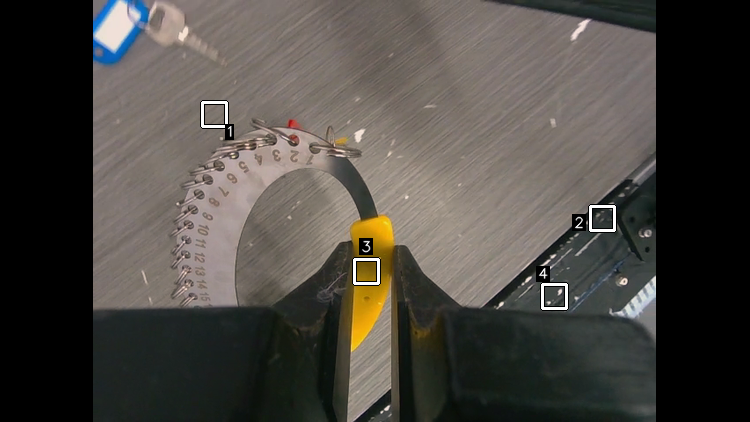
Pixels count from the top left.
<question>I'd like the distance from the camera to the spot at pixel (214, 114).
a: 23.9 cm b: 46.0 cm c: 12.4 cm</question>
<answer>a</answer>
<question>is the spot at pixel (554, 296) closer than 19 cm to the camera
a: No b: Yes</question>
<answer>a</answer>
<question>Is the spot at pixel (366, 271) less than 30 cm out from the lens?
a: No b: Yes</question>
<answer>b</answer>
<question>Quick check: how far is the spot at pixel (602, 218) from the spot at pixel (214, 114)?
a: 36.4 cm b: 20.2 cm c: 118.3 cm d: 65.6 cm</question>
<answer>a</answer>
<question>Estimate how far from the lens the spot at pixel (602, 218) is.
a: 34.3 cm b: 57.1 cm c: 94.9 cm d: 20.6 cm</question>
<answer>a</answer>
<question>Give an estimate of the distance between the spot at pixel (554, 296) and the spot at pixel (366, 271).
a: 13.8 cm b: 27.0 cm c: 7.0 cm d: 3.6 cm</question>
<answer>b</answer>
